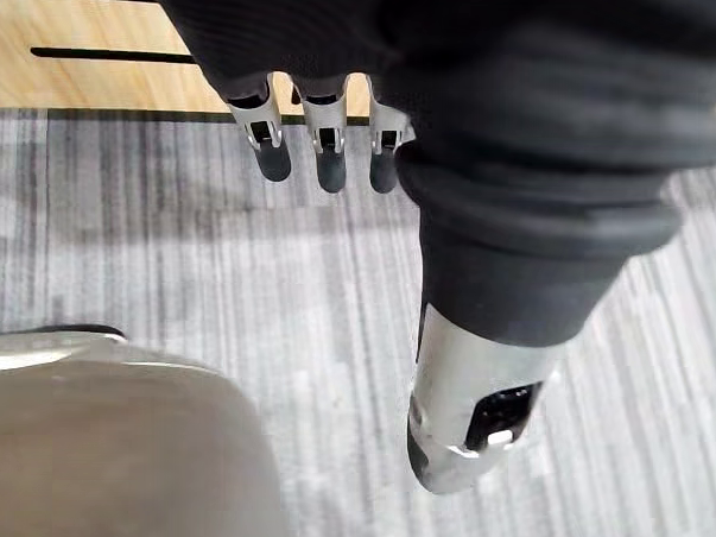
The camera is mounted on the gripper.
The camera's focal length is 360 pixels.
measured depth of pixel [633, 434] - 71.2 centimeters
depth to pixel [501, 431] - 8.0 centimeters
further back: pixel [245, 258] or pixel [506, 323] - Pixel [245, 258]
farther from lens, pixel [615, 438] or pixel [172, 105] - Pixel [615, 438]
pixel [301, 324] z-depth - 59.5 centimeters
